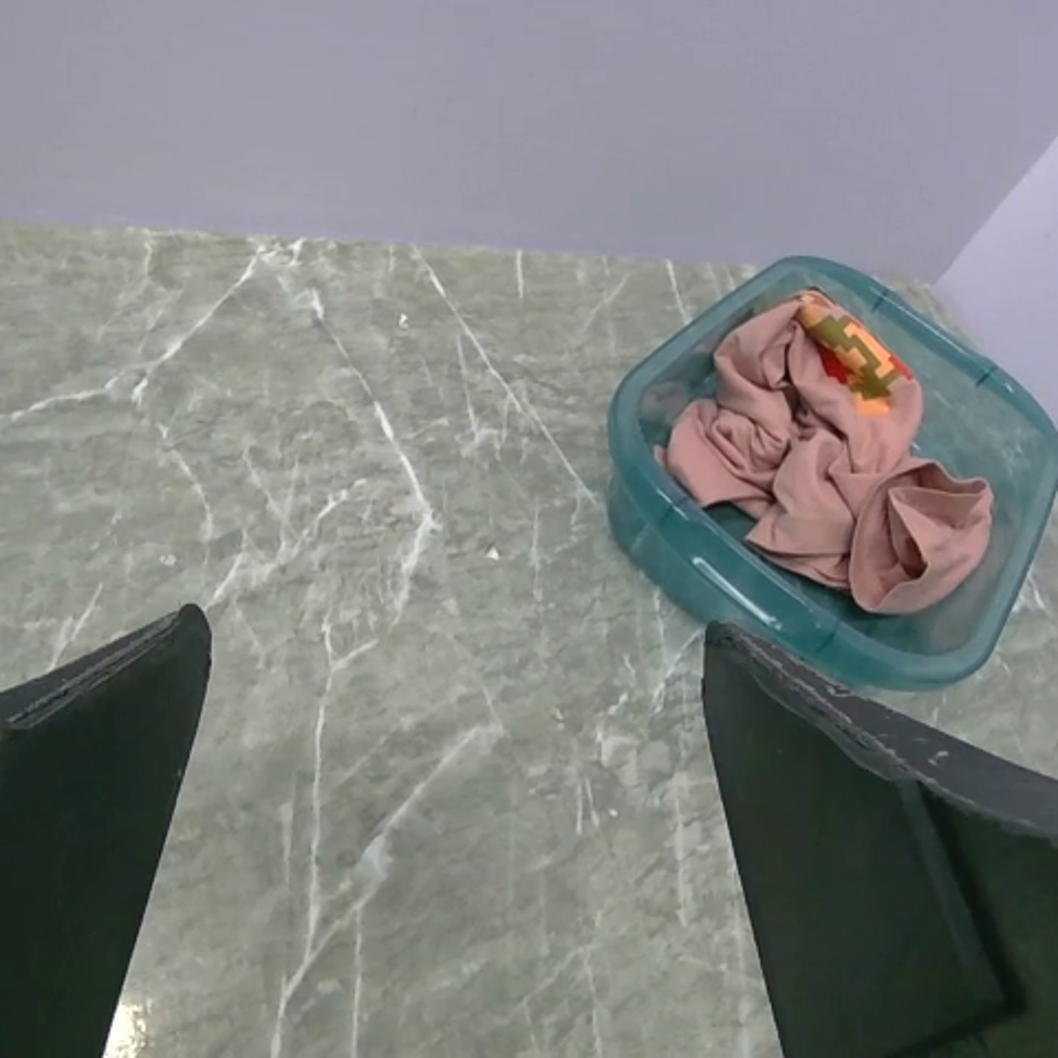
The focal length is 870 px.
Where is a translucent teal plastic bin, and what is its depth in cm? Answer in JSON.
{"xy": [986, 428], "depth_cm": 64.4}
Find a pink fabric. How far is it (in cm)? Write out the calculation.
Pixel: (858, 516)
Edge pixels: (718, 386), (977, 562)
Apparent span = √((977 − 718)² + (562 − 386)²) = 313 px
Real span ≈ 19.6 cm
Depth = focal length × real span / apparent span = 870 × 19.6 / 313 = 54.5 cm
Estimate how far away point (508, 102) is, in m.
0.60
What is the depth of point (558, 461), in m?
0.57
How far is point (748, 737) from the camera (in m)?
0.12
